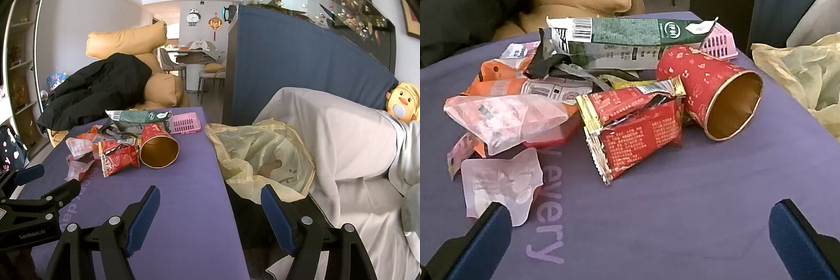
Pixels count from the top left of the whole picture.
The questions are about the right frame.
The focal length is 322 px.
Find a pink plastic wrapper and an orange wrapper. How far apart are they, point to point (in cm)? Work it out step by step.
Pink plastic wrapper: pixel (505, 117), depth ≈ 22.3 cm
Orange wrapper: pixel (502, 82), depth ≈ 28.3 cm
Difference across the image ≈ 4.4 cm
Depth difference = 28.3 - 22.3 = 6.0 cm
Distance = √(difference across the image² + depth difference²) = √(4.4² + 6.0²) = 7.4 cm
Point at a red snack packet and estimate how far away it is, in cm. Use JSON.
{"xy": [635, 132], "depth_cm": 24.3}
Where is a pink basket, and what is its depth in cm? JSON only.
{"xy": [720, 41], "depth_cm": 38.5}
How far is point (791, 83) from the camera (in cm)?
34.6
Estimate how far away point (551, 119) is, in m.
0.223
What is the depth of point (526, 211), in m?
0.220
